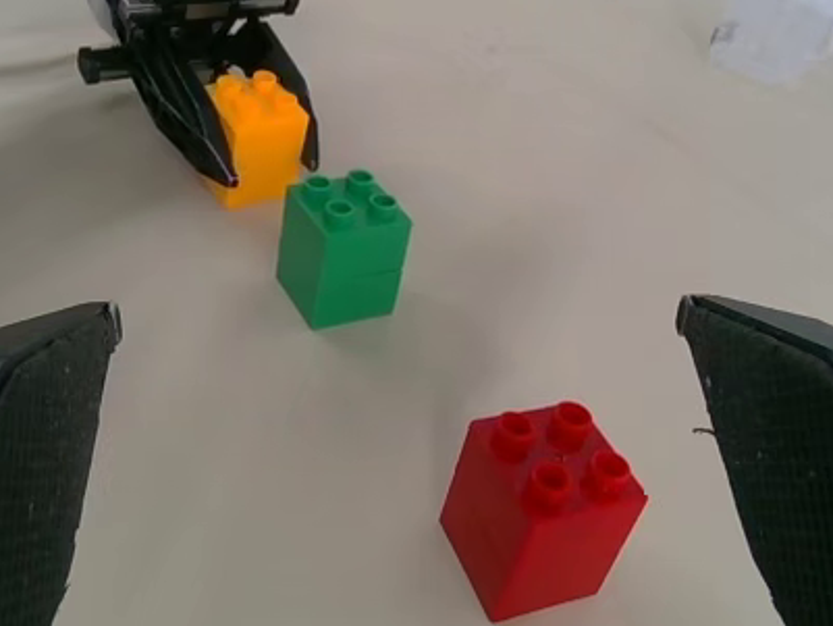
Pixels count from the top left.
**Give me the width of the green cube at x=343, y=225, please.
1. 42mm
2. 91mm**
1. 42mm

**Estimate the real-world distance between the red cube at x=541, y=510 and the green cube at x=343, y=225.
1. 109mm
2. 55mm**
1. 109mm

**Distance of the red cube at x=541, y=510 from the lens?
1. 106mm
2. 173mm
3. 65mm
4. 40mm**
2. 173mm

